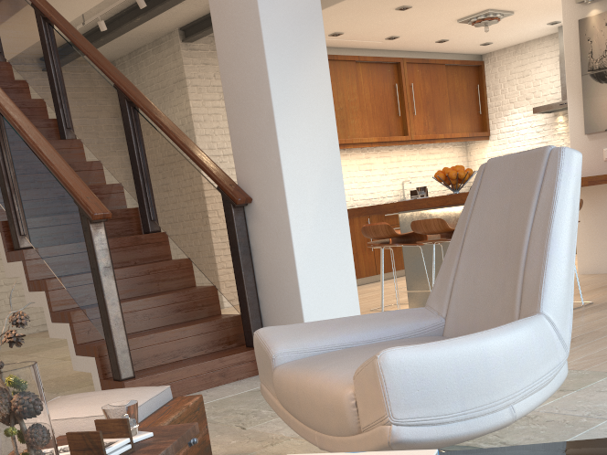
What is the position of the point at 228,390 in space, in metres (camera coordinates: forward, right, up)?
(4.45, -0.43, -0.91)

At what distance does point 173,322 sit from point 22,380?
3497mm

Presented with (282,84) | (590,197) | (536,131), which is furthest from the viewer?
(536,131)

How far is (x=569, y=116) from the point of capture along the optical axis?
7.88 metres

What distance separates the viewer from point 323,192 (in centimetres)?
478

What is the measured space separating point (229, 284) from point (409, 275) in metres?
2.22

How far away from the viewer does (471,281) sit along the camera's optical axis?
273cm

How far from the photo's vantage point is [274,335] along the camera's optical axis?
2.75m

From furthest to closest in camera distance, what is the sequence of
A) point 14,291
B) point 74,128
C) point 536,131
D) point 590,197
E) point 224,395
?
point 536,131
point 14,291
point 590,197
point 74,128
point 224,395

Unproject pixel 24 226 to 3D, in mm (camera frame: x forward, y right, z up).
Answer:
(5063, -1686, -9)

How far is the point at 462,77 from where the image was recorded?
11.7 meters

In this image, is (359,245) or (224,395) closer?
(224,395)

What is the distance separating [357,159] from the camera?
10895mm

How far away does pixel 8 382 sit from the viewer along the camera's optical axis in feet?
5.12

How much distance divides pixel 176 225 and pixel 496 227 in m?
3.13

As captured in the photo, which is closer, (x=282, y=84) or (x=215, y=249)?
(x=282, y=84)

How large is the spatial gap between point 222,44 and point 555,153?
9.13ft

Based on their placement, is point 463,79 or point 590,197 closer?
point 590,197

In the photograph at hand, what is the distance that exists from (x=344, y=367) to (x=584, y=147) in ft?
20.1

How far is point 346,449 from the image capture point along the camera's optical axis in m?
2.17

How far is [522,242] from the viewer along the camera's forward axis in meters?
2.50

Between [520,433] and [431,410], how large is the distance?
1045mm

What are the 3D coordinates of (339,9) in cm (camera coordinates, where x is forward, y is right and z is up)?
(844, 37, 207)
